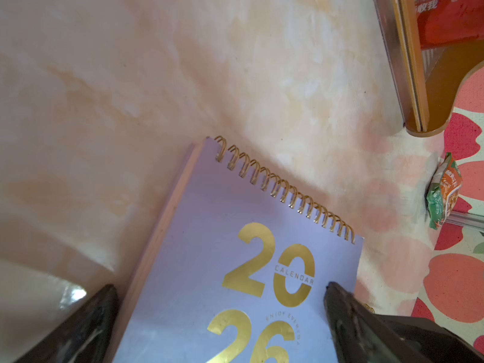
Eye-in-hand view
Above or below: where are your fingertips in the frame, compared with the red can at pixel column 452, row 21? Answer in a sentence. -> The fingertips appear below the red can at pixel column 452, row 21 in the frame.
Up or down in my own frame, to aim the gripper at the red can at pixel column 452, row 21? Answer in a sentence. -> For pointing at the red can at pixel column 452, row 21, the required vertical shift in the gripper's own frame is up.
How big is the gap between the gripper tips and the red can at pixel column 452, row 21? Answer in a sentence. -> The distance separating the red can at pixel column 452, row 21 from the fingertips is 289 mm.
